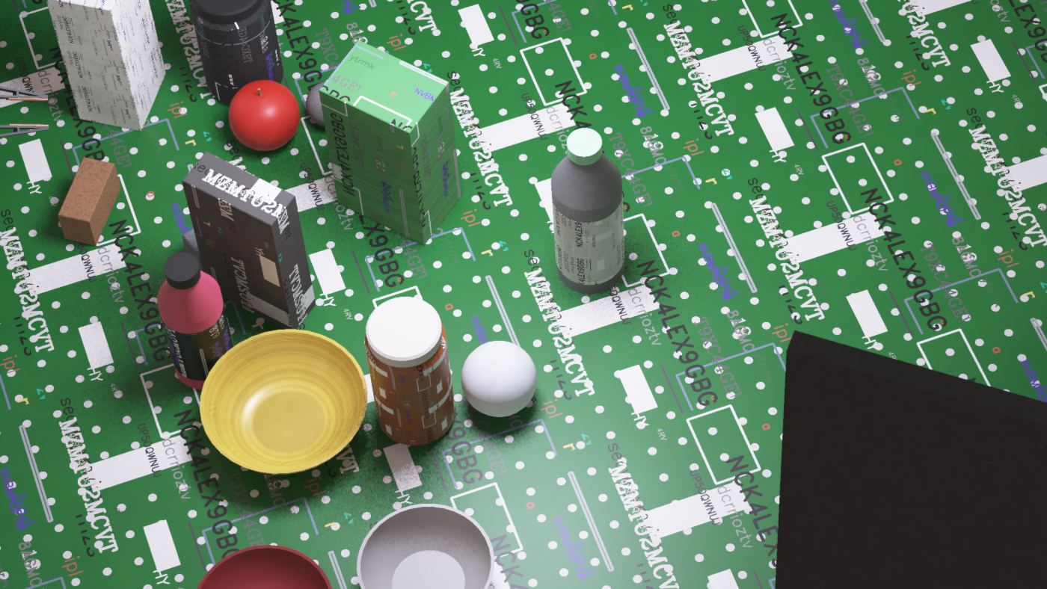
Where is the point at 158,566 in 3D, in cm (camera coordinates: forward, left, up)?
(263.1, 31.4, -23.4)

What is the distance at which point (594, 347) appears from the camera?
273.2 centimetres

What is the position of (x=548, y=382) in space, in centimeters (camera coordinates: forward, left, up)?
(271.4, -2.2, -7.8)

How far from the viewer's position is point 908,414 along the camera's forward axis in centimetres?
165.6

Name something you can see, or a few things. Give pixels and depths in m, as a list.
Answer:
- ball [499, 378]: 2.645 m

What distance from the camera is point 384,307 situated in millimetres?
2592

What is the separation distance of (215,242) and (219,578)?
0.998ft

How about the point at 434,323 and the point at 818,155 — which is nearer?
the point at 434,323

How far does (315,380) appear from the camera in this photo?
2716 mm

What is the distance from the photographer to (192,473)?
268.0 centimetres

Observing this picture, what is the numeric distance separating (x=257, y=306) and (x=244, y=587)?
10.98 inches

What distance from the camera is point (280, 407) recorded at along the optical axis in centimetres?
270.8

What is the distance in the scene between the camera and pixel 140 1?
2.808 m

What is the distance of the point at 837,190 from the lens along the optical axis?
9.225ft

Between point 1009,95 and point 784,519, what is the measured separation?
1147 millimetres

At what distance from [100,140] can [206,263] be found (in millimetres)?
216

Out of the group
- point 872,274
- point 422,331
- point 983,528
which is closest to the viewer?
point 983,528

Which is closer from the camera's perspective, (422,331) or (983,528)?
(983,528)
